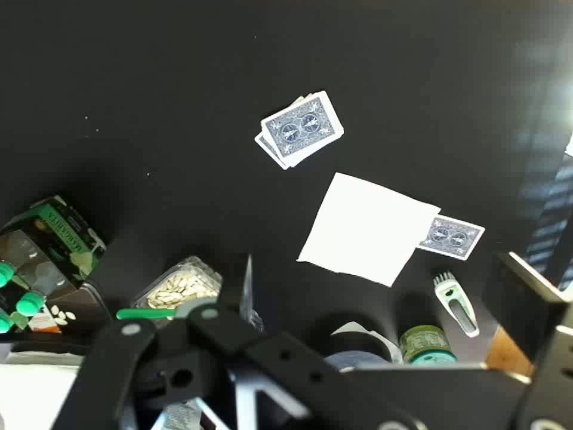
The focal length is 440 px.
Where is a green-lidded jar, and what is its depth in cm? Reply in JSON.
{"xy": [425, 348], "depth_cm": 70.4}
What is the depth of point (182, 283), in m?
0.676
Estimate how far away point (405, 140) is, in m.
0.594
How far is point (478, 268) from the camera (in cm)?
69.2
